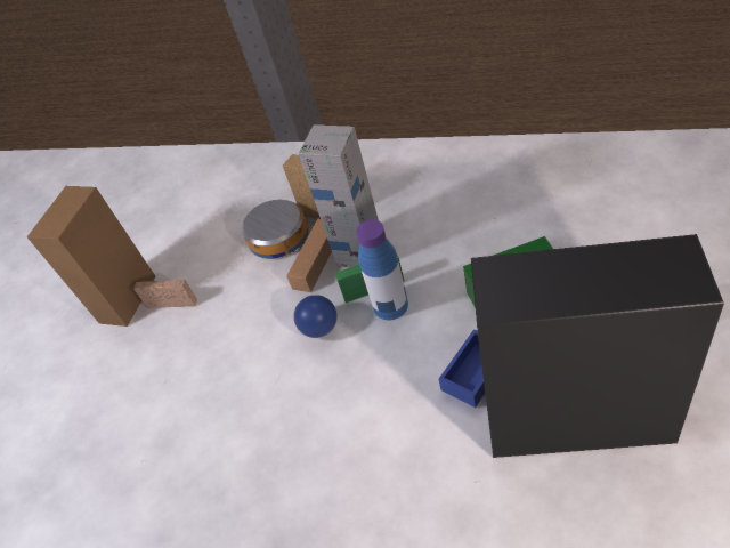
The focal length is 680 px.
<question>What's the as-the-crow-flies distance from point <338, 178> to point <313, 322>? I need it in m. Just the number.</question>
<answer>0.165</answer>
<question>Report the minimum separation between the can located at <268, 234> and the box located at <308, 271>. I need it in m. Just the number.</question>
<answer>0.015</answer>
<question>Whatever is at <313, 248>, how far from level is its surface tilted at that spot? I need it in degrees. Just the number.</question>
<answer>1</answer>
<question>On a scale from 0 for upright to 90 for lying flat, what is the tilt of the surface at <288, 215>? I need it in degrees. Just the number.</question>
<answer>90</answer>
